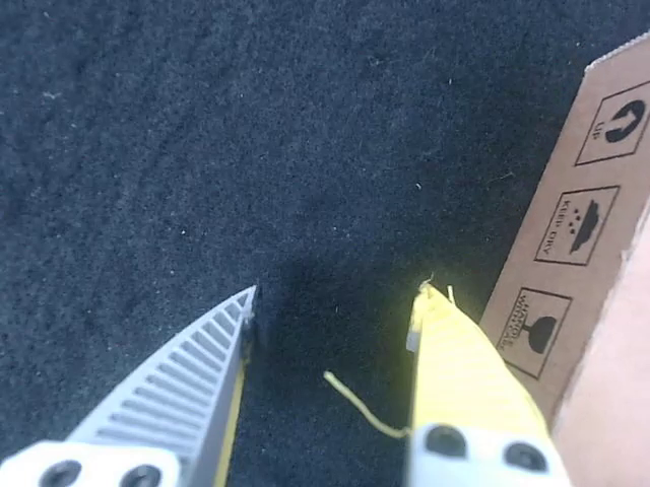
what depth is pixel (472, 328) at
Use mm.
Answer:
Approximately 110 mm.
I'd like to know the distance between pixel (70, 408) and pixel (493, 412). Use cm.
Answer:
Approximately 11.8 cm.
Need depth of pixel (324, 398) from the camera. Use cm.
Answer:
It's 14.7 cm away.
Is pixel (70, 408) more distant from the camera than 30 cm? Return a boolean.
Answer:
False
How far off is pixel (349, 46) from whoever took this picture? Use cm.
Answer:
Its depth is about 14.4 cm.
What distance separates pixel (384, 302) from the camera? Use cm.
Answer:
Maybe 14.9 cm.
